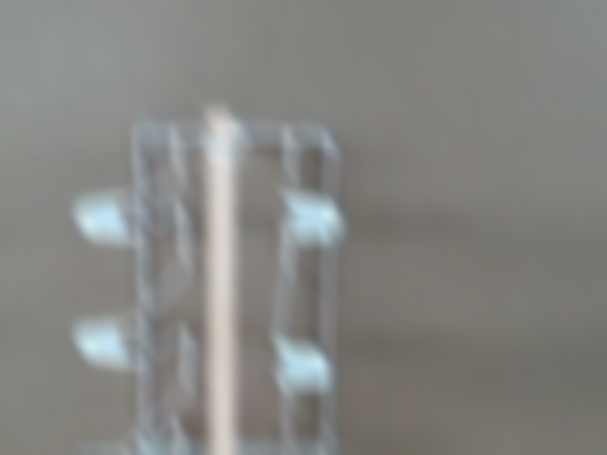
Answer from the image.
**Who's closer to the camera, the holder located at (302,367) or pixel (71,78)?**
The holder located at (302,367)

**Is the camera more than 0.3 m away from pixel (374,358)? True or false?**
True

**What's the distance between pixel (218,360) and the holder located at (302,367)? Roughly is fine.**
0.05 m

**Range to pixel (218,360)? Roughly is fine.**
0.46 m

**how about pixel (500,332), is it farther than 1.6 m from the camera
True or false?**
False

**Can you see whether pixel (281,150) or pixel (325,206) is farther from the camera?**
Pixel (281,150)

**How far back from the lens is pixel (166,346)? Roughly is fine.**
0.64 m

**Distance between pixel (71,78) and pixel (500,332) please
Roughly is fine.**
0.34 m

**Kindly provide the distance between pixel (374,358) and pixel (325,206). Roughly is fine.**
0.21 m

